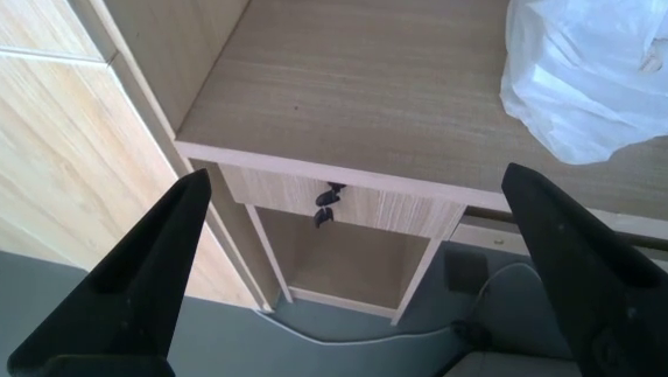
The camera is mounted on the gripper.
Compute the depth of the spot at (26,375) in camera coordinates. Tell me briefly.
Roughly 0.063 m.
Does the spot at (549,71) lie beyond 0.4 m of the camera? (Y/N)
N
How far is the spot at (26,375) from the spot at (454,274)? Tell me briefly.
About 1.014 m apart.
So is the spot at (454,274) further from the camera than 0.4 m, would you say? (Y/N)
Y
